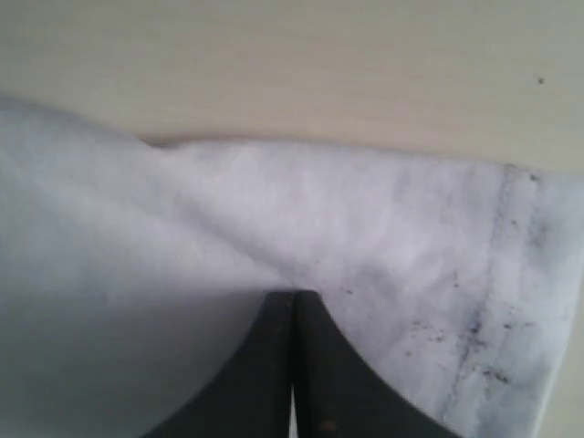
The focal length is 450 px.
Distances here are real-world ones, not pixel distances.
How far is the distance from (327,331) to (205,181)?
0.05 m

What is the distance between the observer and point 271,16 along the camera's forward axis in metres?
0.13

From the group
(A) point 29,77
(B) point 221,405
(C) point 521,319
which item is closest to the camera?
(B) point 221,405

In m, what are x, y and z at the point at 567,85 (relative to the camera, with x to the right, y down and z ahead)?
(0.069, -0.029, 0.114)

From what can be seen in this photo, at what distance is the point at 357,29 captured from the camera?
0.405 feet

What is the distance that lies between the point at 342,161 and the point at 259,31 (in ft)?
0.15

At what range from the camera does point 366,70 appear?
123 millimetres

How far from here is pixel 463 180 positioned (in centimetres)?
11.7

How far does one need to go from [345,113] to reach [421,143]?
0.02 metres

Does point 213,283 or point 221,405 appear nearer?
point 221,405

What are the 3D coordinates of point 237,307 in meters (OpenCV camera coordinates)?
(-0.014, 0.028, 0.118)

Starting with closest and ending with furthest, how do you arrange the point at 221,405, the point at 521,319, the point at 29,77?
1. the point at 221,405
2. the point at 521,319
3. the point at 29,77

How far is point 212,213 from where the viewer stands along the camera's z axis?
11.7 centimetres

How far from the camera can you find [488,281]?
0.11 metres

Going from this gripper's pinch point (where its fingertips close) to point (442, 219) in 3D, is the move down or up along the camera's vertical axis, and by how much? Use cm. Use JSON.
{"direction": "up", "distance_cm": 2.9}

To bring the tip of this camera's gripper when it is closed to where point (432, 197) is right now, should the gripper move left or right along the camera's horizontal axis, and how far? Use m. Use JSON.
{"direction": "right", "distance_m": 0.035}

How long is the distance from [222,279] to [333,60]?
0.07 meters

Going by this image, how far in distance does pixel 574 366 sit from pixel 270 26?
117 mm

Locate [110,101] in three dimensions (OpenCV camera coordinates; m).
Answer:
(-0.053, -0.029, 0.133)

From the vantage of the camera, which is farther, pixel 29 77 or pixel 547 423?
pixel 29 77

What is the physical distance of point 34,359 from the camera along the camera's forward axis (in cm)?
12.3

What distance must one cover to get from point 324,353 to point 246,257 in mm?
39

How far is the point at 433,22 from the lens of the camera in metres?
0.12

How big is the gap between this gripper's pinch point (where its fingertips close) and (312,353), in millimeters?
35

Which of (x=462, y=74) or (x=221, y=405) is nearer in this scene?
(x=221, y=405)

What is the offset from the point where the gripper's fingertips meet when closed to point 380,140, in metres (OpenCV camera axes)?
(0.023, -0.050, 0.000)

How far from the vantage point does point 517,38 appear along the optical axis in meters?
0.12
